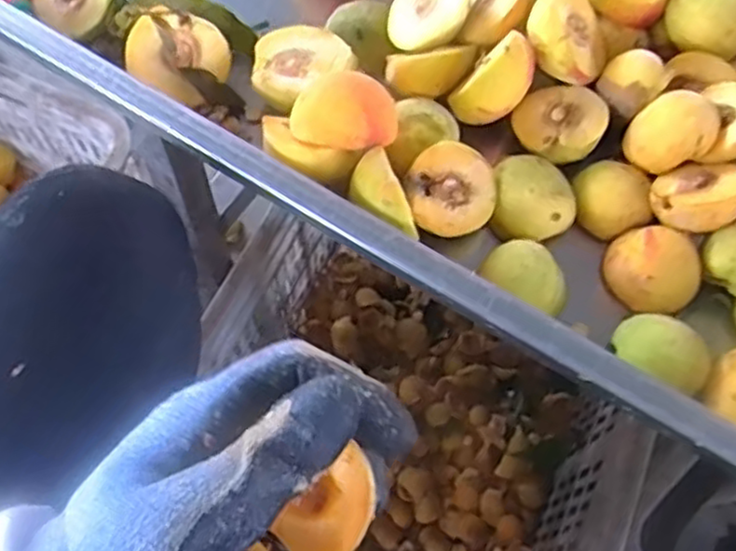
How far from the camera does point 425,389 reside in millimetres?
786

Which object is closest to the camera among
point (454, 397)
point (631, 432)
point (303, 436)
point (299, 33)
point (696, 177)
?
point (303, 436)

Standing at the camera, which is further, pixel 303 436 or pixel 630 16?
pixel 630 16

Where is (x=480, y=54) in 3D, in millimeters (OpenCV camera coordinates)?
(76, -150, 483)

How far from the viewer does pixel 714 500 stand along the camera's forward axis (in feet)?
2.307

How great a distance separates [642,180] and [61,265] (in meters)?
0.352

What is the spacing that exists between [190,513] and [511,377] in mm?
637

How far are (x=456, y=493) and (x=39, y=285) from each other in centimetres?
52.5

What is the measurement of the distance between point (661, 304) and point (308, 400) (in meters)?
0.306

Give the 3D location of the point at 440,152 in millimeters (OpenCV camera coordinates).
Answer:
(46, -79, 457)

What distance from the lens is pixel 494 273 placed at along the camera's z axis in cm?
44.8

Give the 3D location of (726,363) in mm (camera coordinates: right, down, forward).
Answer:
(215, 53, 426)

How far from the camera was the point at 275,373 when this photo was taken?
235 millimetres

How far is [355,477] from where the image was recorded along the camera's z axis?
23.2 cm

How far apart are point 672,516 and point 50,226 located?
2.021 ft

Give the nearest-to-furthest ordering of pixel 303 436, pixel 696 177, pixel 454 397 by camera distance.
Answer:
pixel 303 436
pixel 696 177
pixel 454 397

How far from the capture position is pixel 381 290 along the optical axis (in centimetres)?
82.7

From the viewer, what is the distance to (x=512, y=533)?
2.351 ft

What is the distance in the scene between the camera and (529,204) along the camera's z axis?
458mm

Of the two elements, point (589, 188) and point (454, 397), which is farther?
point (454, 397)

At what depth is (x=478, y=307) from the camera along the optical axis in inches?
16.04

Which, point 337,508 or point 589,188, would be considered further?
point 589,188

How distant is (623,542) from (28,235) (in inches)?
17.48
